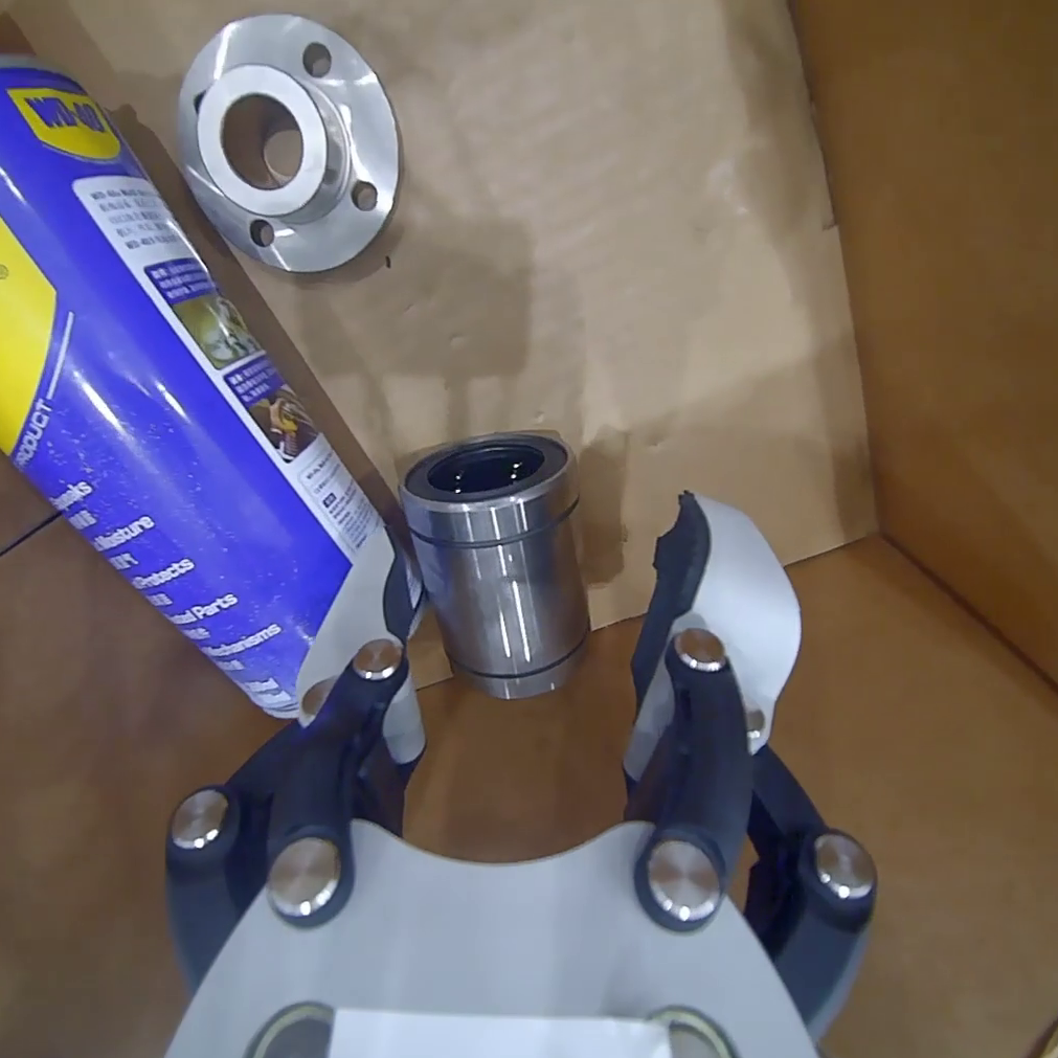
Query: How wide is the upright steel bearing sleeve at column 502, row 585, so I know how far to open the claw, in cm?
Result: About 4.6 cm
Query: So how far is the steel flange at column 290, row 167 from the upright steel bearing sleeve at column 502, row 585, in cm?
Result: About 12.6 cm
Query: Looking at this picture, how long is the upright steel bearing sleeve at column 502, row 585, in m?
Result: About 0.084 m
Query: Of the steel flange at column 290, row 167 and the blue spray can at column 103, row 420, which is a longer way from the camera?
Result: The steel flange
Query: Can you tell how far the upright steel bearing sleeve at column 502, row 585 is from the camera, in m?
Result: About 0.140 m
